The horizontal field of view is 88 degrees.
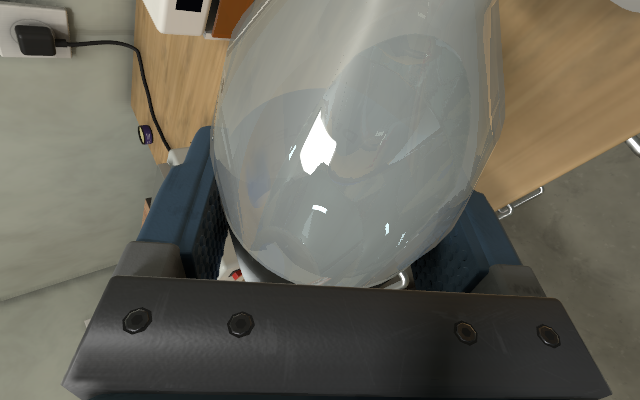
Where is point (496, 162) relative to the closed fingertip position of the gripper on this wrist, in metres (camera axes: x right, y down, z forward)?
(0.087, -0.010, 0.037)

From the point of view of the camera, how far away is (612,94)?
0.424 feet

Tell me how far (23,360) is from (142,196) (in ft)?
2.266

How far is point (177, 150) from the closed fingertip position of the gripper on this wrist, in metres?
0.289

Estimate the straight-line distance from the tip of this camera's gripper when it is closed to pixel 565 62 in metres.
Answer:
0.111

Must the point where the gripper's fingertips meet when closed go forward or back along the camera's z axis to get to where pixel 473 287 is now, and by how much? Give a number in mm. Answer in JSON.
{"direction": "back", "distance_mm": 39}

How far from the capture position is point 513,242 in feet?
2.935

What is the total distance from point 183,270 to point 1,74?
2.117ft

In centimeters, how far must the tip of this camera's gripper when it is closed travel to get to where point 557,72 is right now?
10.8

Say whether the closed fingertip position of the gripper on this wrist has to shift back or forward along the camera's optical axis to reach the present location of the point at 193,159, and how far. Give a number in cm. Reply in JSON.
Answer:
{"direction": "back", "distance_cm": 3.2}

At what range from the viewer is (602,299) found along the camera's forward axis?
775 millimetres

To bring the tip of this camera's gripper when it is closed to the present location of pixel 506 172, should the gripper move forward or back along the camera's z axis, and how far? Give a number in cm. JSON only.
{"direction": "forward", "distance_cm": 3.4}

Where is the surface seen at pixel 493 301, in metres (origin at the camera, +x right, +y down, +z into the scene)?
(0.037, 0.022, 0.071)

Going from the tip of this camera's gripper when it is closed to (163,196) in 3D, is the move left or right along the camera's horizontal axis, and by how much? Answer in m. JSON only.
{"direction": "left", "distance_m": 0.043}

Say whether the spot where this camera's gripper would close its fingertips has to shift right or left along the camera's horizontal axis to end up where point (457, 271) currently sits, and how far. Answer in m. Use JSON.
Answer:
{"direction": "right", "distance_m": 0.038}

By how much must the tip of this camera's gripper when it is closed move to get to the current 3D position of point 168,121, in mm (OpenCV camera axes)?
(-239, -114, 390)

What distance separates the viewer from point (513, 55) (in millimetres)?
151

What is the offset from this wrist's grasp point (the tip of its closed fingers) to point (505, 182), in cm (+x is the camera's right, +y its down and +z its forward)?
(9.1, 0.0, 3.6)

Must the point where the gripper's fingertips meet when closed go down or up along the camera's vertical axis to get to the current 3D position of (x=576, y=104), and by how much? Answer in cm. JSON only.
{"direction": "up", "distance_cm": 3.1}

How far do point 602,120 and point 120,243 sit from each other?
1.360 meters
